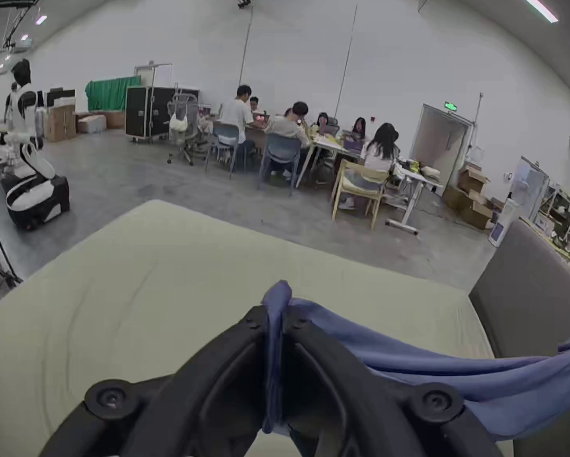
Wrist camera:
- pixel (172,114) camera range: 285cm.
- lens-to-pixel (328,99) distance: 466cm.
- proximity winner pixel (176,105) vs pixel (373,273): Pixel (373,273).
